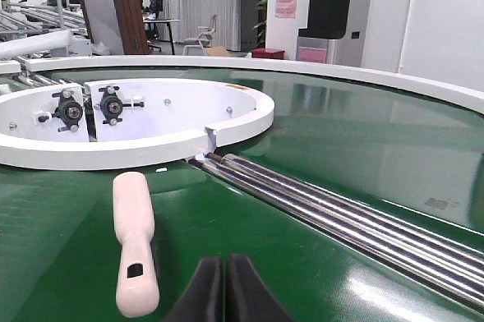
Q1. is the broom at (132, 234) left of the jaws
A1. Yes.

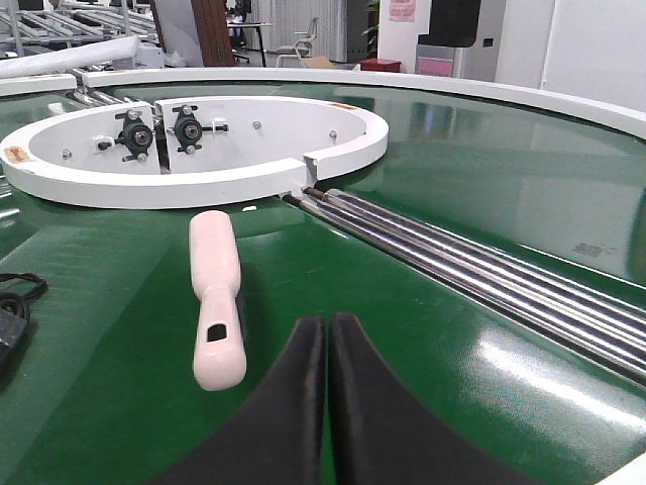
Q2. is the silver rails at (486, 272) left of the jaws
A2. No.

